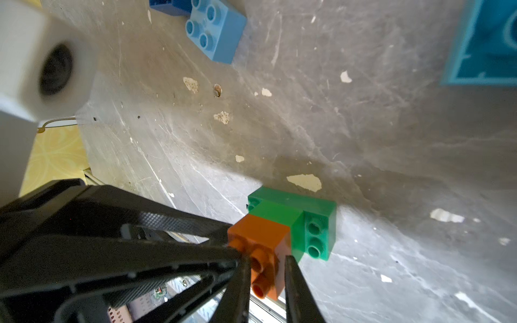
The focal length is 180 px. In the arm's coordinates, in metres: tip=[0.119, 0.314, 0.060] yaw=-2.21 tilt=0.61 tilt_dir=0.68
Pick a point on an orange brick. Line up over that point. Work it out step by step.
Orange brick: at (260, 232)
Spot straight below the gripper: (265, 266)
Error right in the image ~ -0.007 m
Error up in the image ~ 0.013 m
Image right, in the arm's axes = (cos(yaw), sin(yaw)) = (cos(-2.21), sin(-2.21)) = (-0.597, -0.803)
Image up, in the arm's axes = (-sin(yaw), cos(yaw)) = (0.803, -0.597)
Move = error right * image right + error up * image up = -0.007 * (-0.597, -0.803) + 0.013 * (0.803, -0.597) = (0.015, -0.002) m
Target = tip + move = (0.119, 0.314) + (0.015, -0.002) = (0.134, 0.312) m
Distance to move = sqrt(0.015**2 + (-0.002)**2) = 0.015 m
Already lined up (within 0.02 m)? 0.015 < 0.02, so yes
